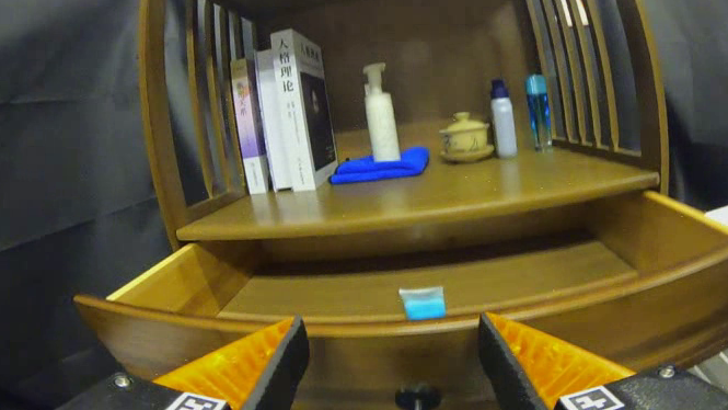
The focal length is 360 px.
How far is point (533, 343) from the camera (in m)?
0.107
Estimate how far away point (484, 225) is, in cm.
46.4
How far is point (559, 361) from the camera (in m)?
0.090
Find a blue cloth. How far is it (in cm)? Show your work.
Location: (360, 170)
Edges: (329, 178), (428, 158)
Size in the image = √((428 − 329)² + (178 − 158)²) = 101 px
Real size ≈ 14.8 cm
Distance = focal length × real size / size in the image = 360 × 14.8 / 101 = 52.8 cm
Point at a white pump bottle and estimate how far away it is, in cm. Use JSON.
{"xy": [374, 99], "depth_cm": 54.3}
